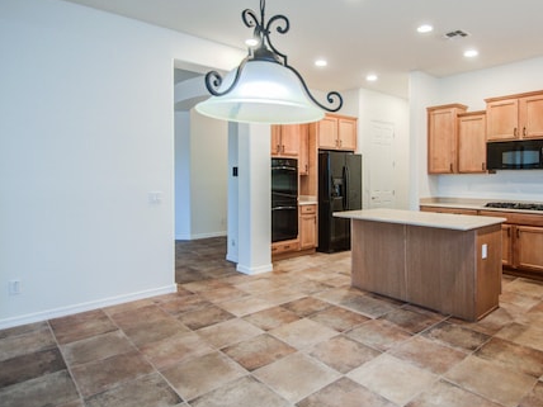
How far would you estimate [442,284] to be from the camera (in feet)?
11.1

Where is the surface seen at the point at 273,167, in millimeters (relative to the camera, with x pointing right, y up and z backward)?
(53, 543, -5507)

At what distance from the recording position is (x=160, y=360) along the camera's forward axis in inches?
113

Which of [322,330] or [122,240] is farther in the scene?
[122,240]

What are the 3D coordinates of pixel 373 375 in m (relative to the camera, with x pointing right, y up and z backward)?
(0.69, -1.14, -2.45)

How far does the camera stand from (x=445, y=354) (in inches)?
104

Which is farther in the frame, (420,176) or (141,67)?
(420,176)

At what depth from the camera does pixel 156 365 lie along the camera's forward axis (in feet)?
9.17

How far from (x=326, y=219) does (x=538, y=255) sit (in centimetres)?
309

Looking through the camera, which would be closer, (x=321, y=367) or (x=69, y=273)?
(x=321, y=367)

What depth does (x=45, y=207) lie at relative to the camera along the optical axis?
3670 millimetres

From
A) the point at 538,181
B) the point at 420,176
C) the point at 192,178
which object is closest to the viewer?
the point at 538,181

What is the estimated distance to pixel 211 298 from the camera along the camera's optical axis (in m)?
4.15

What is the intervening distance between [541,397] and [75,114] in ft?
14.3

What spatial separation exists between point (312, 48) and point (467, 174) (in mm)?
3072

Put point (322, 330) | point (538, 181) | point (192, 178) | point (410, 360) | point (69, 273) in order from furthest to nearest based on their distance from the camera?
point (192, 178) > point (538, 181) > point (69, 273) > point (322, 330) > point (410, 360)

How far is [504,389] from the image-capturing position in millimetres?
2185

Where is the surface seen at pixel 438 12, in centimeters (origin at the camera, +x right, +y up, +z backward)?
(166, 191, -333)

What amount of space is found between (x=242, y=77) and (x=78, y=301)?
3.07 meters

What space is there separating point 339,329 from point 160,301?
1.98 meters

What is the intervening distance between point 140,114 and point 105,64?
0.57 m

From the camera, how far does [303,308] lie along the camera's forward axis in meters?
3.72

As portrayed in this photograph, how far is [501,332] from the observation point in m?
2.94
